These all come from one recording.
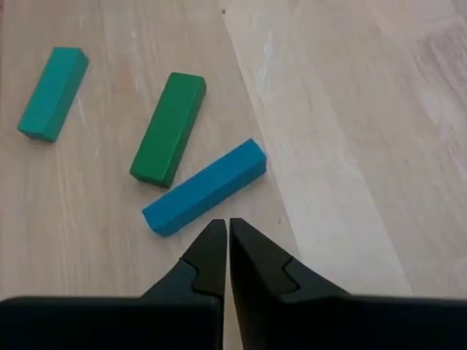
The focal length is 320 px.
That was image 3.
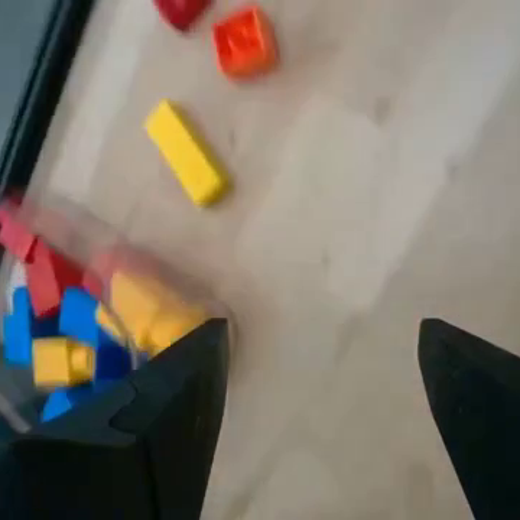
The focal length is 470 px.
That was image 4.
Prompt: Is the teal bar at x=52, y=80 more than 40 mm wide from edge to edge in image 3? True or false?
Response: False.

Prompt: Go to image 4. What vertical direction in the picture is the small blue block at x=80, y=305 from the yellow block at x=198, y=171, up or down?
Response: Down.

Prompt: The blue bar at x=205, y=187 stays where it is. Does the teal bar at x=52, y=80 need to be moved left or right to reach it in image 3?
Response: Right.

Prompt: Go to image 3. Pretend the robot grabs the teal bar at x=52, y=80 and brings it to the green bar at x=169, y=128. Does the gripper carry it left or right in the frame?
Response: Right.

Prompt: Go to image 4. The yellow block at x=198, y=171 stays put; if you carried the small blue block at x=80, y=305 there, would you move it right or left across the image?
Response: Right.

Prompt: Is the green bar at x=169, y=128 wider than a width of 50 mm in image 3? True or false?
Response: False.

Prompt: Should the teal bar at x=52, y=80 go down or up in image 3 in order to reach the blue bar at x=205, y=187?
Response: Down.

